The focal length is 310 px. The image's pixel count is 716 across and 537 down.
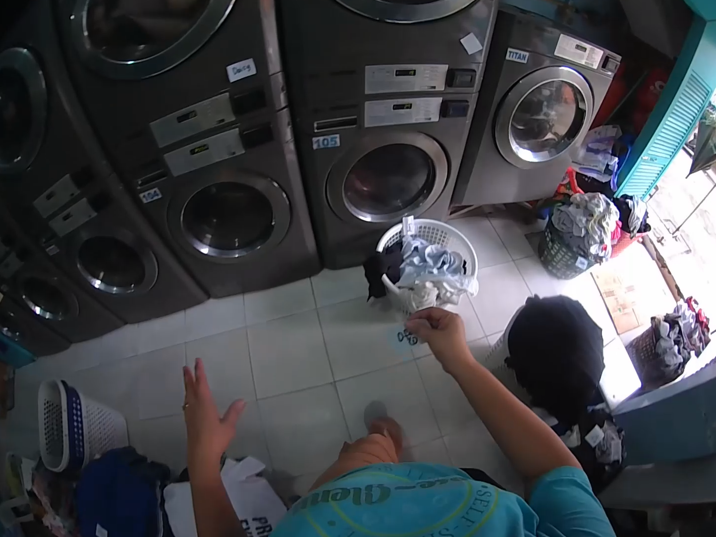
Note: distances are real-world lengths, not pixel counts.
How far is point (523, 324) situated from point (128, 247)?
69.97 inches

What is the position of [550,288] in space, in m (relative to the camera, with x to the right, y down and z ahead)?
(1.232, 0.106, 1.671)

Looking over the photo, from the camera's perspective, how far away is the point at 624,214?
4.545ft

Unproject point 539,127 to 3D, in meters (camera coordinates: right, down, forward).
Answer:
(1.019, -0.860, 1.403)

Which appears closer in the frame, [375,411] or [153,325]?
[375,411]

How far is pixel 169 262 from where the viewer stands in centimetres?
133.3

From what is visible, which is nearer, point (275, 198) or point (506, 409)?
point (506, 409)

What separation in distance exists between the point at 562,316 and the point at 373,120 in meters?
0.980

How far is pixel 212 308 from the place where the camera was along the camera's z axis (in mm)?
1715

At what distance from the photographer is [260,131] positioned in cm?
93.3

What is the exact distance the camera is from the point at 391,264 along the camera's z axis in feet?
4.460

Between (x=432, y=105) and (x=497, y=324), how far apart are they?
1.158 meters

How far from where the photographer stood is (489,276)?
1696 millimetres

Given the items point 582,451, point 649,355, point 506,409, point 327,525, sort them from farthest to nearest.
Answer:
point 649,355 > point 582,451 > point 506,409 > point 327,525

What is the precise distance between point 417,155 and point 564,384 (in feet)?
4.065

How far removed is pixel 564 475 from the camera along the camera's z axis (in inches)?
9.75

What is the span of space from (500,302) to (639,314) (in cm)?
126.1

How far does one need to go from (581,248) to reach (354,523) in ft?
5.965

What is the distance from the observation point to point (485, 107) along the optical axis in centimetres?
104.9

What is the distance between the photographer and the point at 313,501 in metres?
0.241

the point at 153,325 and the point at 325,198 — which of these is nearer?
the point at 325,198

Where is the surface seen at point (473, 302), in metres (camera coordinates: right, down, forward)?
(0.635, 0.186, 1.595)

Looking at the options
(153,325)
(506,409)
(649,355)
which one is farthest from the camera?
(153,325)
